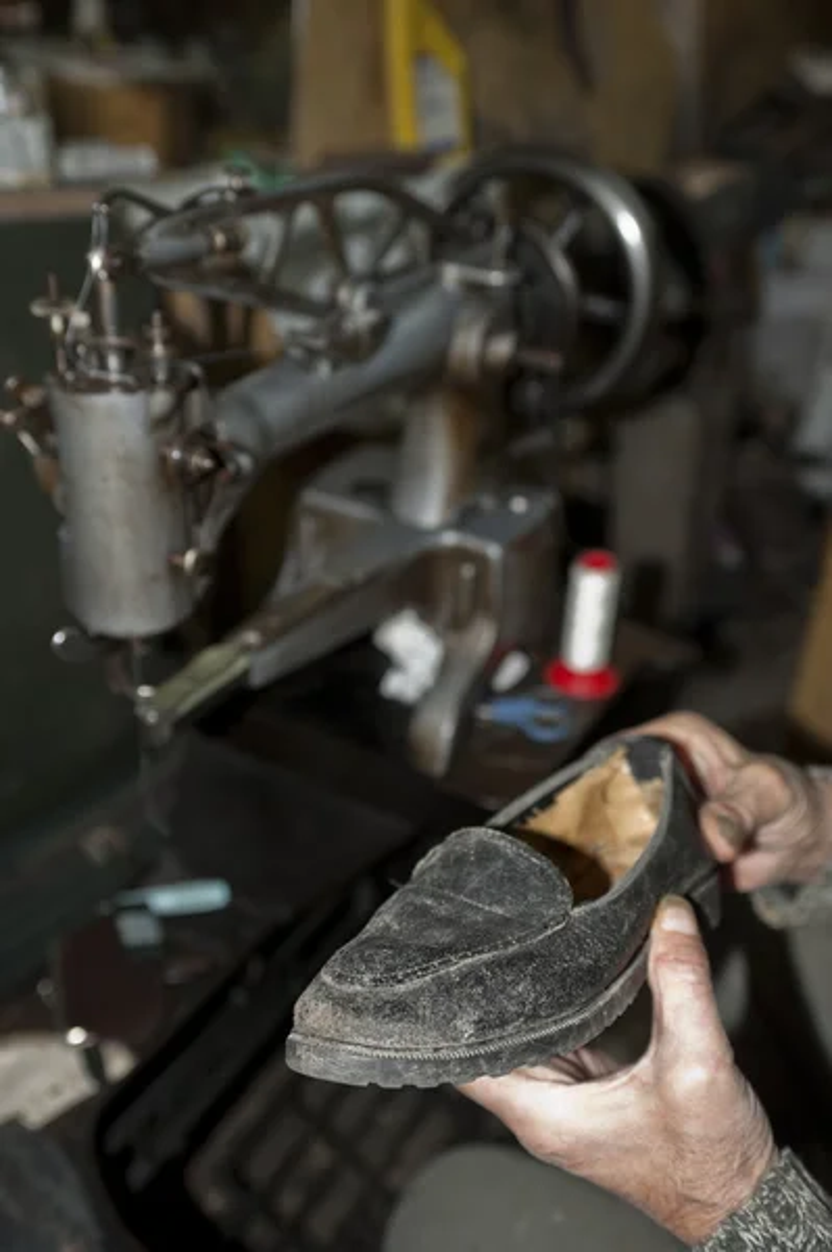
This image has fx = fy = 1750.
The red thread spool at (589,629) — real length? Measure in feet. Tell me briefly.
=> Best guess, 0.4 ft.
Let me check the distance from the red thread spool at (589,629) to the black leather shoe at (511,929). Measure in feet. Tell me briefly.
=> Best guess: 1.6 ft.
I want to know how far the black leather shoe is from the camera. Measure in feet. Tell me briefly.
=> About 2.9 ft from the camera.
